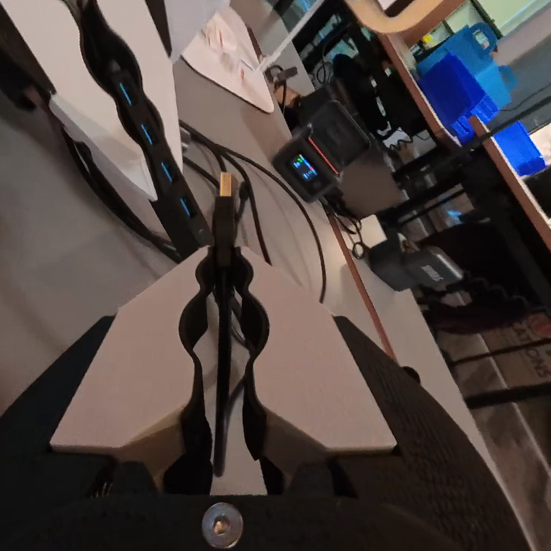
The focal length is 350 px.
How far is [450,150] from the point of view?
1.714m

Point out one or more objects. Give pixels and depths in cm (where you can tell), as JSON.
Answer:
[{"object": "black USB cable plug", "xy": [225, 211]}, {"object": "hub", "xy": [165, 171], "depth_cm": 17.4}]

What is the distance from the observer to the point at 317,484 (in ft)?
0.194

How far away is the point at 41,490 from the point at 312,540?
1.71 inches

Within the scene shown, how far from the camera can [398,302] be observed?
55.2cm

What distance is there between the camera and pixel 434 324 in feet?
7.745

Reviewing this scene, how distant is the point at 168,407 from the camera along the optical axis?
0.068 metres

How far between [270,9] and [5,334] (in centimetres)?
83.1

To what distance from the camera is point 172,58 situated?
0.316 meters

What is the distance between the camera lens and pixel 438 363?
1.829ft

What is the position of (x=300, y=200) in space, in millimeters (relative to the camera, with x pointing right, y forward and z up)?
(26, 460, 96)

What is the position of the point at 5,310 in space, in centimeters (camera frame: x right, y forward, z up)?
(-13.8, 16.0, -1.8)

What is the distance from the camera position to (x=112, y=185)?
0.799 ft

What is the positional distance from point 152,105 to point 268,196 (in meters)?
0.241
